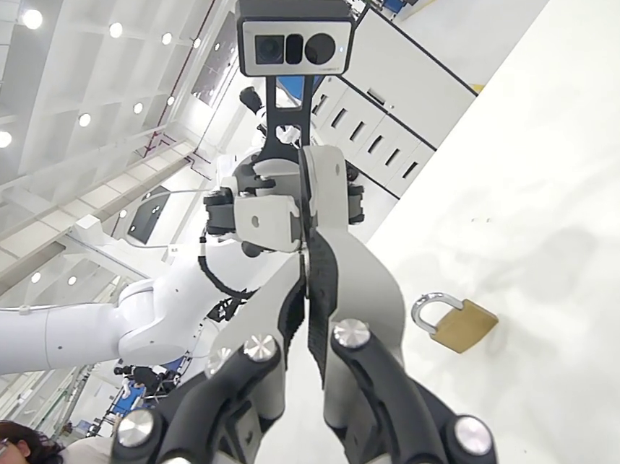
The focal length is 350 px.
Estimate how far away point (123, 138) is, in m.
5.716
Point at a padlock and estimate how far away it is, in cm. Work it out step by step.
Pixel: (459, 320)
Opposite edges: (438, 343), (463, 300)
Span in the image = √((463 - 438)² + (343 - 300)²) = 50 px
True span ≈ 4.2 cm
Distance from the camera = focal length × true span / span in the image = 350 × 4.2 / 50 = 29.4 cm
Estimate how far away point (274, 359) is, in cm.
8.6
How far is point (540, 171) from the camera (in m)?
0.299
